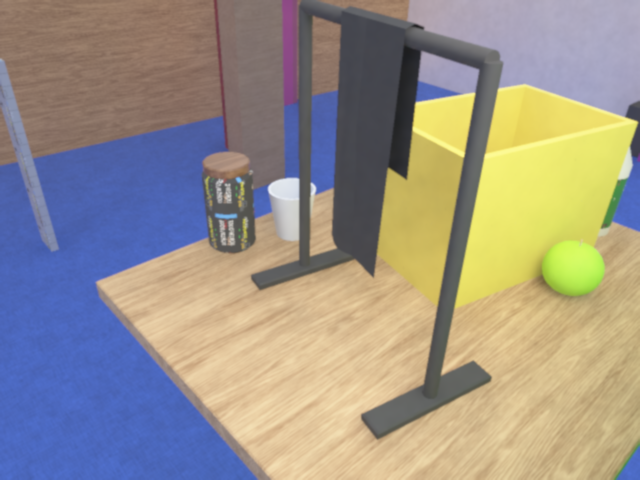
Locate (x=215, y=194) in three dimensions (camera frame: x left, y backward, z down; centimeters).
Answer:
(15.1, -76.4, -6.6)

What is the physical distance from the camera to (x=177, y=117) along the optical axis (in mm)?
3712

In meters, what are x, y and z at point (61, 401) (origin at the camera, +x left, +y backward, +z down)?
(0.811, -1.656, 0.507)

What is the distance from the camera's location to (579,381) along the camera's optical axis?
612mm

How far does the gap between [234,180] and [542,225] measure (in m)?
0.435

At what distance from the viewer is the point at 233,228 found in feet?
2.601

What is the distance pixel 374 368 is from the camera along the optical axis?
2.043ft

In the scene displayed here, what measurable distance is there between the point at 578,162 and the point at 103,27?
3.180 m

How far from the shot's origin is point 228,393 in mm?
586

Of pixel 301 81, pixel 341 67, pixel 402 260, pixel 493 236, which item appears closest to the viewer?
pixel 341 67

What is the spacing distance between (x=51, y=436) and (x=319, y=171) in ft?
6.662

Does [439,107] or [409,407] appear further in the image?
[439,107]

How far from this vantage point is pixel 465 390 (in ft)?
1.917

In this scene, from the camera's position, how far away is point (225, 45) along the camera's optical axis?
2541 mm

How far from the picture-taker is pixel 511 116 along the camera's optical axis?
874 mm

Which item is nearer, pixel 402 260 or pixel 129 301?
pixel 129 301

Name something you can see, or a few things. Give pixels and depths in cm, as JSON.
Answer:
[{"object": "cup", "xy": [287, 207], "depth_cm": 81.5}]

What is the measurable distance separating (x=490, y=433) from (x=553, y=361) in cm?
14.9
